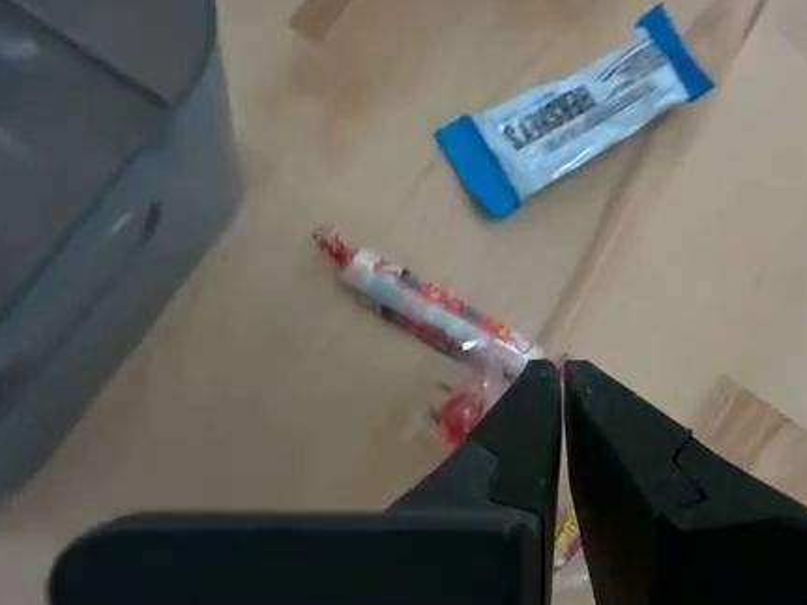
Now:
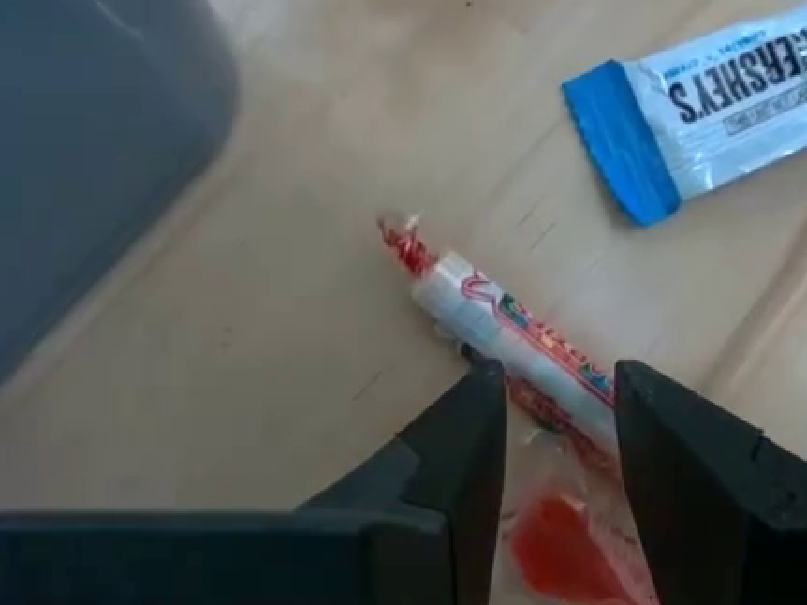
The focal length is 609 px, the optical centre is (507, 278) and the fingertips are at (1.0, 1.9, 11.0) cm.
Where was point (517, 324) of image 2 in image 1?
[413, 287]
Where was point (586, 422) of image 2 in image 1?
[468, 342]
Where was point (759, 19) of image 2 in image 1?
[555, 81]
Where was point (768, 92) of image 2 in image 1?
[565, 126]
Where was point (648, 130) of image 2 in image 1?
[494, 156]
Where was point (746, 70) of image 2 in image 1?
[550, 113]
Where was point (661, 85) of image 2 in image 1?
[498, 127]
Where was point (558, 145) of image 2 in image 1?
[437, 171]
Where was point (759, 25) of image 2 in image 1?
[555, 84]
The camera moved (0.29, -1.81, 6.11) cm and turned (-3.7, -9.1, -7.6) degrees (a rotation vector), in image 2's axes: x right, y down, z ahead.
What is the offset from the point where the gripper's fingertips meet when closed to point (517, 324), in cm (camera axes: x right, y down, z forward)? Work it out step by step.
Same point in image 1: (413, 287)
Lens distortion: small
Corrected for the turn = (413, 287) rotated by (3.7, 9.1, 7.6) degrees = (512, 242)
Disparity in y = 242 - 324 = -82 px
Pixels from centre = 242 - 278 = -36 px
Depth = (focal length * move down - pixels from centre * move ahead) / disparity = (609 * (-1.81) - (-36) * 6.11) / (-82) = (-1102.29 - (-219.96)) / (-82) = -882.33 / (-82) = 10.8 cm
Right of the camera = (x - centre x) * depth / focal length = (517 - 507) * 10.8 / 609 = 0.2 cm
Down from the camera = (y - centre y) * depth / focal length = (324 - 278) * 10.8 / 609 = 0.8 cm
Offset = (right, down, depth) - fingertips = (0.2, 0.8, 10.8) - (1.0, 1.9, 11.0) = (-0.8, -1.1, -0.2) cm
Would the fingertips close on that exact spot? maybe
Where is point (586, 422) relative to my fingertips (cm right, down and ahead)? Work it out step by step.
Same point in image 1: (468, 342)
Lens distortion: small
Corrected for the turn = (468, 342) rotated by (3.7, 9.1, 7.6) degrees = (559, 303)
Disparity in y = 303 - 422 = -119 px
Pixels from centre = 303 - 278 = 25 px
Depth = (focal length * move down - pixels from centre * move ahead) / disparity = (609 * (-1.81) - 25 * 6.11) / (-119) = (-1102.29 - 152.75) / (-119) = -1255.04 / (-119) = 10.5 cm
Right of the camera = (x - centre x) * depth / focal length = (586 - 507) * 10.5 / 609 = 1.4 cm
Down from the camera = (y - centre y) * depth / focal length = (422 - 278) * 10.5 / 609 = 2.5 cm
Offset = (right, down, depth) - fingertips = (1.4, 2.5, 10.5) - (1.0, 1.9, 11.0) = (0.4, 0.6, -0.5) cm
Would the fingertips close on that exact spot? yes
